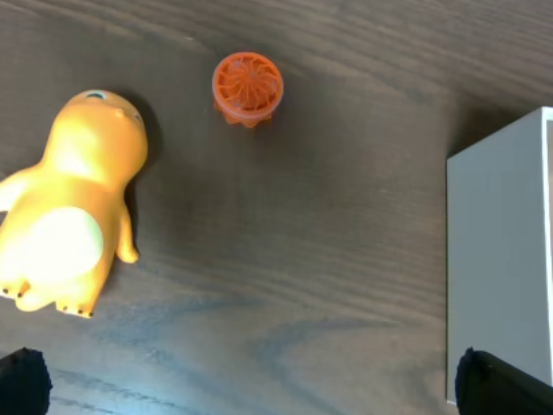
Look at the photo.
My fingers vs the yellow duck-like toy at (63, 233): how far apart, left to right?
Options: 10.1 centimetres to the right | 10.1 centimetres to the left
10.1 centimetres to the left
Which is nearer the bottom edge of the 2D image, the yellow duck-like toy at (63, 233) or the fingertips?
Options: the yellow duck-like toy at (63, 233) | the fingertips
the fingertips
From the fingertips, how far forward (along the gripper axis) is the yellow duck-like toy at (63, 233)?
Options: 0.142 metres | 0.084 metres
0.142 metres
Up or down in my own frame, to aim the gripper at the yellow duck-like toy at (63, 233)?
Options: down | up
down
